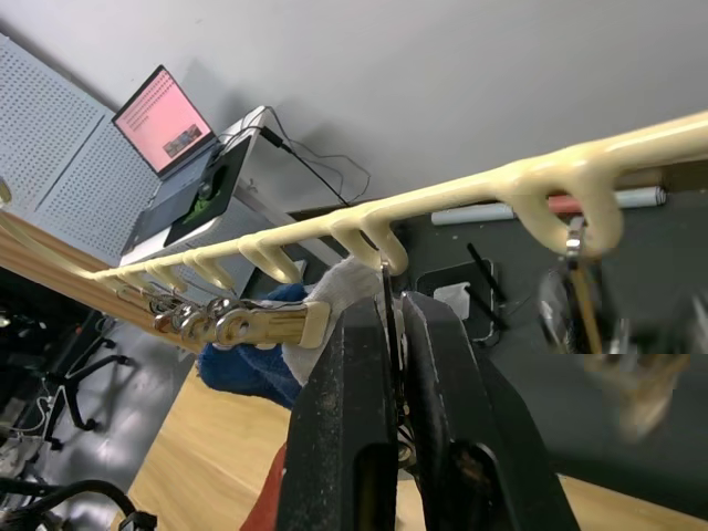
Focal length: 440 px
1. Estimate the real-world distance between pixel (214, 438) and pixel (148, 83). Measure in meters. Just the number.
0.949
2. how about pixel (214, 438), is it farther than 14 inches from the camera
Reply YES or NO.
YES
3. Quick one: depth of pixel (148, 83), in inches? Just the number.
42.3
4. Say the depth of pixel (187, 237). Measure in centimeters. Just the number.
98.0
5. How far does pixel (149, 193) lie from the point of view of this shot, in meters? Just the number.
1.484
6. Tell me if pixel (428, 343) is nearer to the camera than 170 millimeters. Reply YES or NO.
YES
